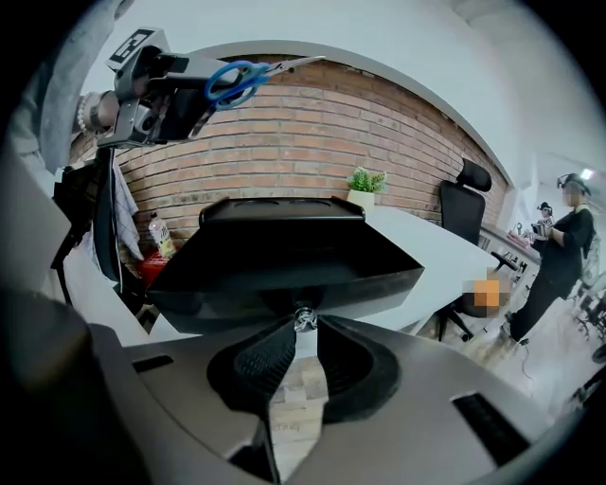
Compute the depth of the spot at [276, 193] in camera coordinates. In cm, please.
65.1cm
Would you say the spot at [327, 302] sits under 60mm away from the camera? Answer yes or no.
no
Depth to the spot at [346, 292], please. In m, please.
0.116m
